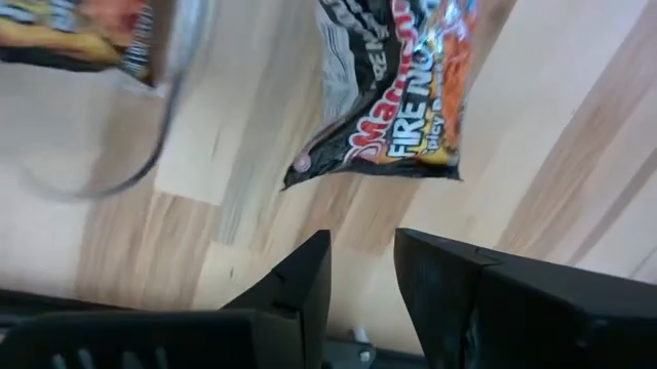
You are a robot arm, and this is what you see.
the black noodle packet at pixel 397,42 sideways distance from gripper ... Right 0.017 meters
EE-frame vertical error the black noodle packet at pixel 397,42 ... Up 0.065 meters
fingertips to the black noodle packet at pixel 397,42 along approach axis ... 0.055 meters
